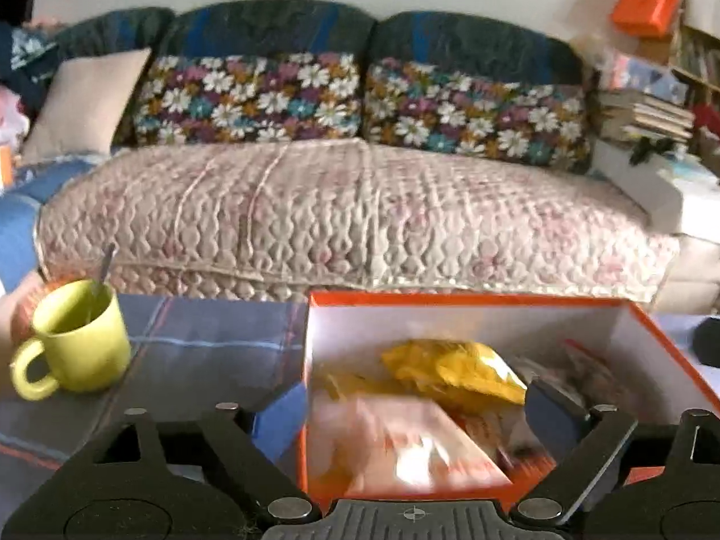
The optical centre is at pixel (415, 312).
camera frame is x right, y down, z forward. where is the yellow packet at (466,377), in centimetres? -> 3.0, 5.9, 27.5
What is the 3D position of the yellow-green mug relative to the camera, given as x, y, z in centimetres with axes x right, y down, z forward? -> -29.5, 5.7, 26.5
